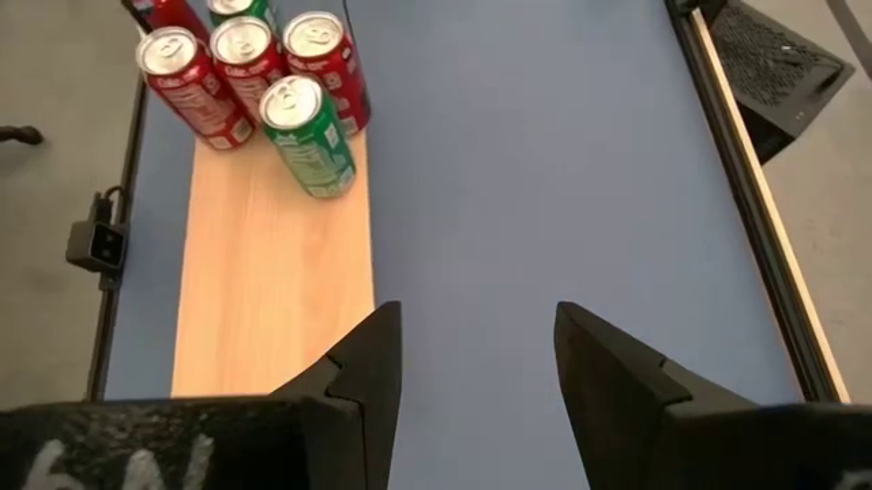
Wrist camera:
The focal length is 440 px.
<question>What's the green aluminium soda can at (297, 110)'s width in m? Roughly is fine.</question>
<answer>around 0.06 m</answer>
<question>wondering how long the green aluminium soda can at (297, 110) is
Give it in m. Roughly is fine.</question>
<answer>around 0.13 m</answer>
